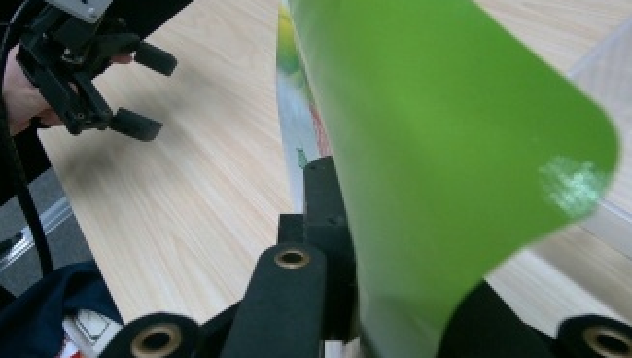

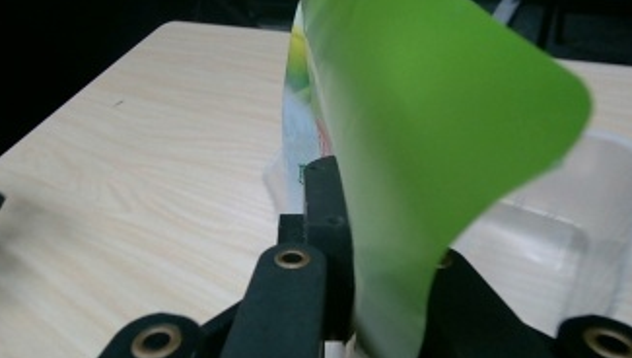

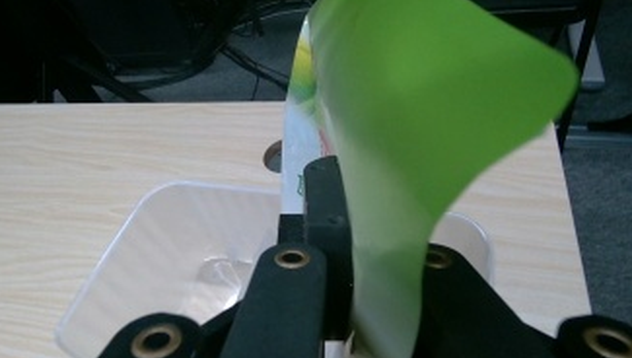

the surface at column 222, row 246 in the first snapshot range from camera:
33.9 cm
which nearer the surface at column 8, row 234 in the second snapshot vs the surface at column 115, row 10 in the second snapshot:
the surface at column 8, row 234 in the second snapshot
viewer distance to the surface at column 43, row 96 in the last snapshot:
147.8 cm
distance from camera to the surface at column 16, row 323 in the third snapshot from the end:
36.5 cm
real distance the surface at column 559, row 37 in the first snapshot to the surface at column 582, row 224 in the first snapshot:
17.2 cm
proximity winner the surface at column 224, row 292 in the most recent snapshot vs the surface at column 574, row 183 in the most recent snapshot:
the surface at column 224, row 292 in the most recent snapshot
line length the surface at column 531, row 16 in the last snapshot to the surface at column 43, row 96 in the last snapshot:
155.9 cm
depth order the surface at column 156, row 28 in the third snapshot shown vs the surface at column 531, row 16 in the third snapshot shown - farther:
the surface at column 156, row 28 in the third snapshot shown
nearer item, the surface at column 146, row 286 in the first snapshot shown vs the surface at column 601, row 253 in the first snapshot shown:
the surface at column 601, row 253 in the first snapshot shown
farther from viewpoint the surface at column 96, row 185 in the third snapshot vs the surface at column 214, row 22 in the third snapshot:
the surface at column 214, row 22 in the third snapshot
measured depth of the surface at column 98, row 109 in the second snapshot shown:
63.1 cm
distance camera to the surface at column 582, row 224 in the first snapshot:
26.0 cm
